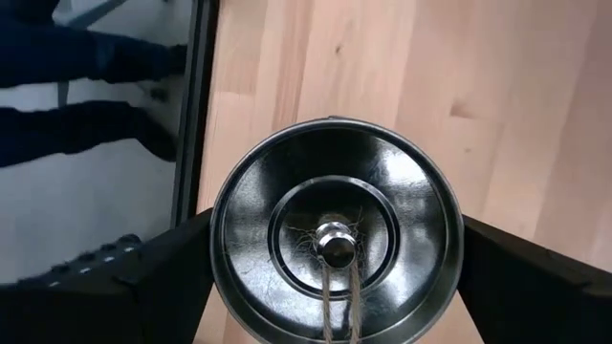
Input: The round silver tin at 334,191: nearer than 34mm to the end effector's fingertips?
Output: yes
